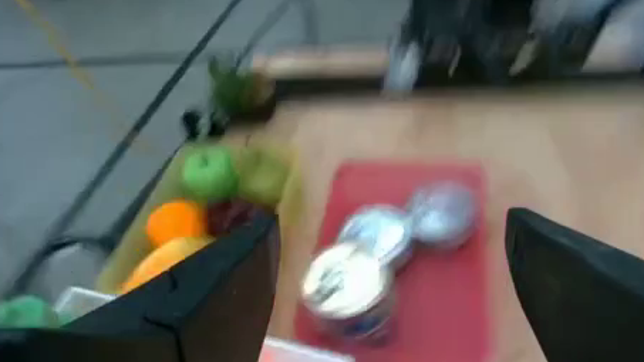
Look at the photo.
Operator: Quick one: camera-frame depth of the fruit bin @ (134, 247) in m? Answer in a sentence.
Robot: I'd estimate 0.535 metres.
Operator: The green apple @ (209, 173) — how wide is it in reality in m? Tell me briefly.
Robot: 0.075 metres, roughly.
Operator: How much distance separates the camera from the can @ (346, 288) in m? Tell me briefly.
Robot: 0.420 metres.
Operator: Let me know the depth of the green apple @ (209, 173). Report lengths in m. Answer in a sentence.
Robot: It's roughly 0.605 metres from the lens.
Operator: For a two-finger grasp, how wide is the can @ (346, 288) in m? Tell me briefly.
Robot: Around 0.086 metres across.
